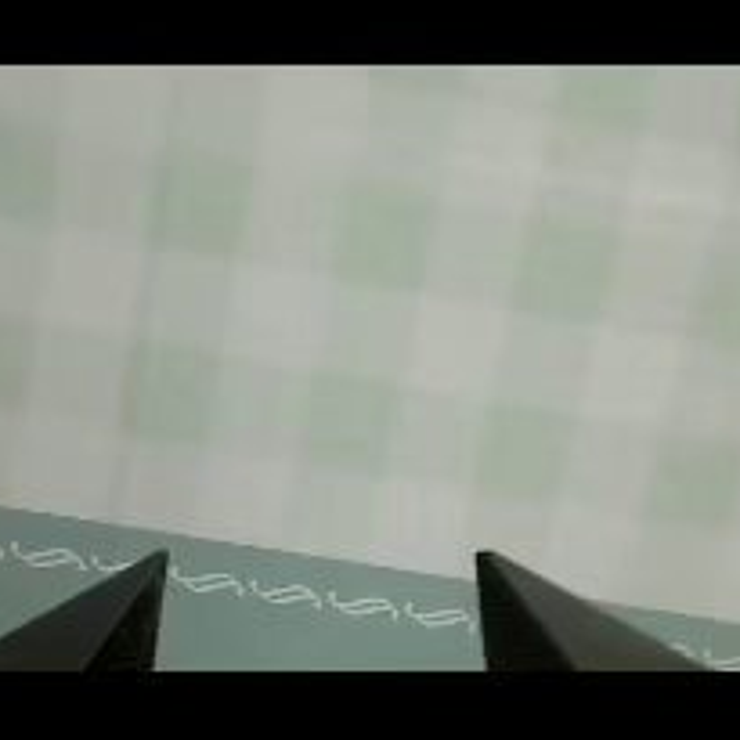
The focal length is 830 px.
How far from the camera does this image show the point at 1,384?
1.149 feet

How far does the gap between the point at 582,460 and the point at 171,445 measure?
188 millimetres

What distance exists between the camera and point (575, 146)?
1.233ft

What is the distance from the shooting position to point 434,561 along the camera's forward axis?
1.245 feet

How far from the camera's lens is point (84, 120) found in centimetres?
34.6

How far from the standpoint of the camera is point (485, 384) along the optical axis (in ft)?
1.24

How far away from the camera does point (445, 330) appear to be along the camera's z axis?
1.222ft

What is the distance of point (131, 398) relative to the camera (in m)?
0.36

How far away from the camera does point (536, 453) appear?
38.2 cm

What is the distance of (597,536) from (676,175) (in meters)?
0.17

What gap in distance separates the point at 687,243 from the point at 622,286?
34 mm

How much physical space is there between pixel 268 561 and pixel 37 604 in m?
0.10

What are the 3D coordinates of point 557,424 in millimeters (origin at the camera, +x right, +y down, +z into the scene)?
(85, 25, 383)

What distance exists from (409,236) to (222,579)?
17.6cm

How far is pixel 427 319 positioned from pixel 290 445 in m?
0.08

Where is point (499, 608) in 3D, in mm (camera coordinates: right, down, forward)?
(28, 51, 177)

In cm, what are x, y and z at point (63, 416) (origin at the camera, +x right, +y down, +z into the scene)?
(-13.4, 2.0, 35.5)

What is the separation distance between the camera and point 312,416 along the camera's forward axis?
14.49 inches
